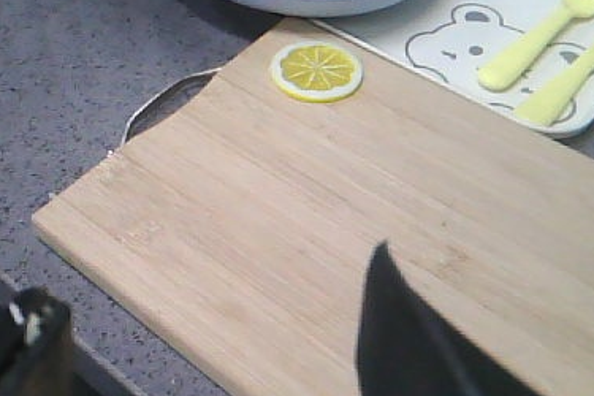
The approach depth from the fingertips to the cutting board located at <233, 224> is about 27.2 cm.
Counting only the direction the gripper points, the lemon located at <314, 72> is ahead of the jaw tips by 37.8 cm.
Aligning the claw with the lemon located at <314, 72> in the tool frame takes 7.0 cm right and 7.1 cm down.
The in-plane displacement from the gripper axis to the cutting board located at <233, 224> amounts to 1.6 cm right and 12.3 cm down.
